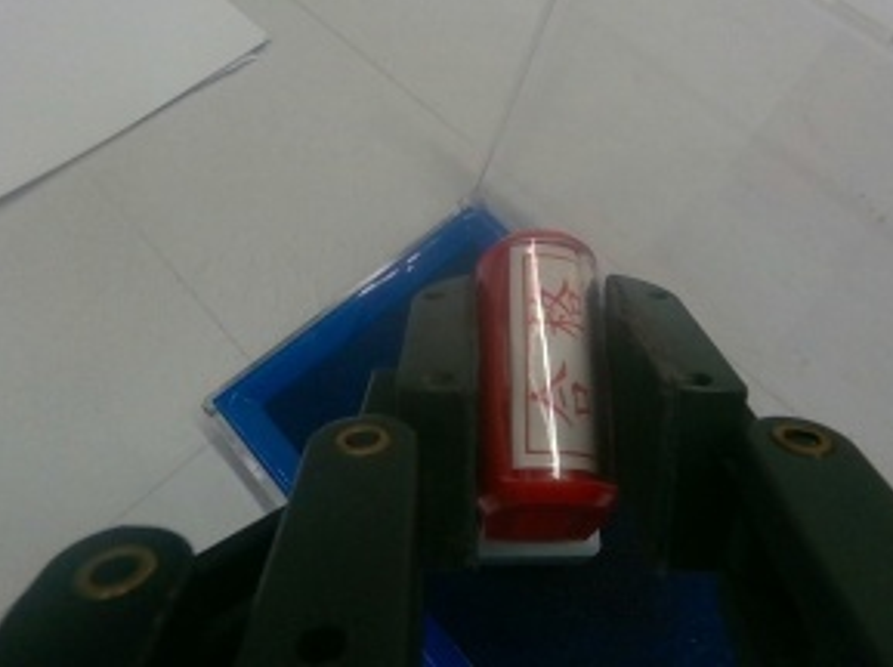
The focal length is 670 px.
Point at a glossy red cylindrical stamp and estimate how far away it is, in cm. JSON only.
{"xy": [548, 492], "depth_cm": 8.5}
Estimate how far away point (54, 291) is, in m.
0.182
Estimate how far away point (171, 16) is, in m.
0.231
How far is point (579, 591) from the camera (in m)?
0.138
